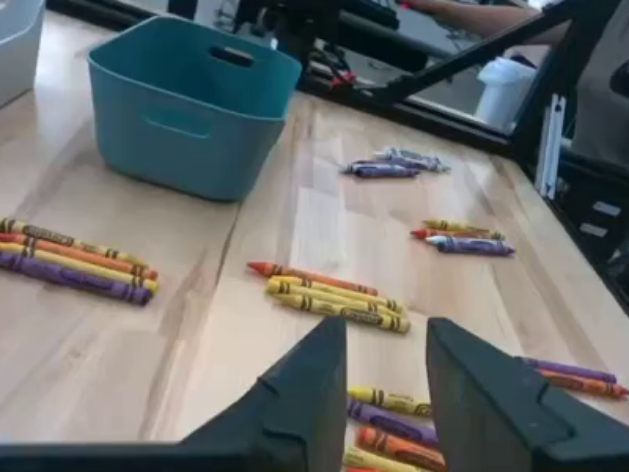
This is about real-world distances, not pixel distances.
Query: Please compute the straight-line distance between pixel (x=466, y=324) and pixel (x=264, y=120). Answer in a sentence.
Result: The actual distance between pixel (x=466, y=324) and pixel (x=264, y=120) is close to 20.5 cm.
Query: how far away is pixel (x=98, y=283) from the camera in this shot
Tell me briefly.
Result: Measured from the camera, pixel (x=98, y=283) is 28.6 cm away.
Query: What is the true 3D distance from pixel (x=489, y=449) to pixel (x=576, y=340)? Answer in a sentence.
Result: Taking depth into account, pixel (x=489, y=449) and pixel (x=576, y=340) are 37.0 cm apart.
